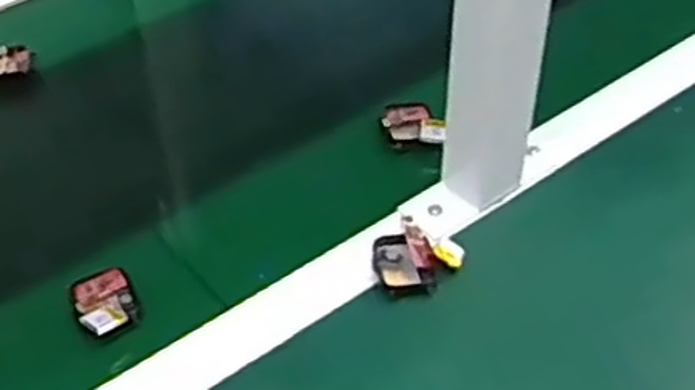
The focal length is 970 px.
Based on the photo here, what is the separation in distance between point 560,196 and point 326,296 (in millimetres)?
161

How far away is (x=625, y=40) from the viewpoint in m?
1.748

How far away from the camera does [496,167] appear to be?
62.4cm

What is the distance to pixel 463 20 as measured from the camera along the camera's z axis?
0.573 meters

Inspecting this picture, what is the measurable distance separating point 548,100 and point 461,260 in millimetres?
1426

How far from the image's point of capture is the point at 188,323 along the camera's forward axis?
1.967 feet

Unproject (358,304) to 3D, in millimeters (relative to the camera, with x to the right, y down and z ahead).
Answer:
(7, 66, 585)

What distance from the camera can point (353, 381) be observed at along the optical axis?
56.3cm

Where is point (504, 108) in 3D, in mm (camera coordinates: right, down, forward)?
(96, -52, 598)

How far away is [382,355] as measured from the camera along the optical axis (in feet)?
1.877

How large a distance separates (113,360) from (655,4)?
130.7cm

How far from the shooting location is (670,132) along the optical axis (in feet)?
2.189

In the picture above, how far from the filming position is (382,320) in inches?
22.86

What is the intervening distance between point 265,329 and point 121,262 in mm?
110

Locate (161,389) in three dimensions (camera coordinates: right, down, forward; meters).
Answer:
(-0.108, 0.113, 0.560)

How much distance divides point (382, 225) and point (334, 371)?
102 millimetres

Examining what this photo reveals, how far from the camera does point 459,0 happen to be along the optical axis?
0.567 m

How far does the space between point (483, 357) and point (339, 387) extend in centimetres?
8.8
